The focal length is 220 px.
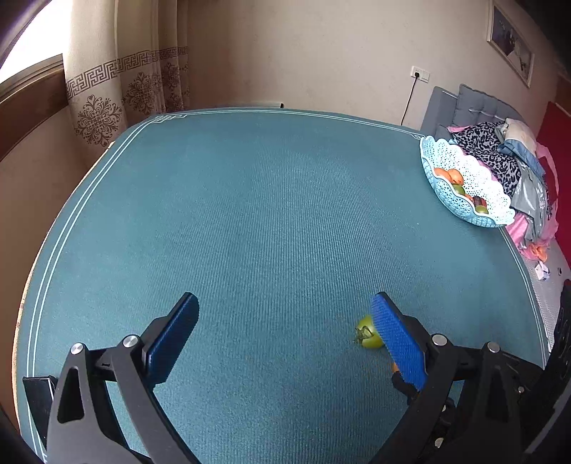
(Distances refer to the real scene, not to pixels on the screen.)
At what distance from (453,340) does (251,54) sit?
1.465 metres

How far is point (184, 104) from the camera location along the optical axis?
106.7 cm

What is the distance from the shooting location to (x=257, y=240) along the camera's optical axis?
0.686 ft

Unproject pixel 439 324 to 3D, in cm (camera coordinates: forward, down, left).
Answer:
(16.5, 9.1, -15.7)

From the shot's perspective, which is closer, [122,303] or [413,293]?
[122,303]

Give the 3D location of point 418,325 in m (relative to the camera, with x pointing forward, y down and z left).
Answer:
(0.075, 0.039, -0.058)

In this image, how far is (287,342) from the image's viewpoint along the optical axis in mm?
153

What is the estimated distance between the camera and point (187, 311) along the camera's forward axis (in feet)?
0.308

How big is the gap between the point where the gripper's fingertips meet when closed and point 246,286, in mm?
58

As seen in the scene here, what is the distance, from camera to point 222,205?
0.231 meters

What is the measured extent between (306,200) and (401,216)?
0.126 m

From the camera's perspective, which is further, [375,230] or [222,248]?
[375,230]

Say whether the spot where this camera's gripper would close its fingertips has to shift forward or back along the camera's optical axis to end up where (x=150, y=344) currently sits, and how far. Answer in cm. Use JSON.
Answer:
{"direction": "back", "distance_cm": 6.7}

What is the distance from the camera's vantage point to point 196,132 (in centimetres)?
34.0

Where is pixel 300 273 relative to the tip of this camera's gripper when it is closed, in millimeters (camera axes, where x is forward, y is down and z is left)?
(61, 0, -16)

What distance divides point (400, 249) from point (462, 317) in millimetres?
113

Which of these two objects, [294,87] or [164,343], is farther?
[294,87]

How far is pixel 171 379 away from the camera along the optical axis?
12.1 centimetres

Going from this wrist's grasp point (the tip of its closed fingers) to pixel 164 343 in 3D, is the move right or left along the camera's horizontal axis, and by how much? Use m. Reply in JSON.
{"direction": "left", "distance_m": 0.046}

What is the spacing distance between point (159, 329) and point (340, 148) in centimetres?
36.3

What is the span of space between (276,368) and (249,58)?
4.691 feet

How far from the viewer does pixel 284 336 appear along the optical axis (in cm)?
15.6

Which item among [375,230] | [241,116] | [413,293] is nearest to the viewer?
[413,293]

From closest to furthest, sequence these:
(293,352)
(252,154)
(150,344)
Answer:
(150,344)
(293,352)
(252,154)

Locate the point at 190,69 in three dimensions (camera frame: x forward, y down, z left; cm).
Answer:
(96.1, -99.9, 55.8)

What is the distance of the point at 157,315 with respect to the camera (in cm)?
15.0

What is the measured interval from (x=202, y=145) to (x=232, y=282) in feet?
0.784
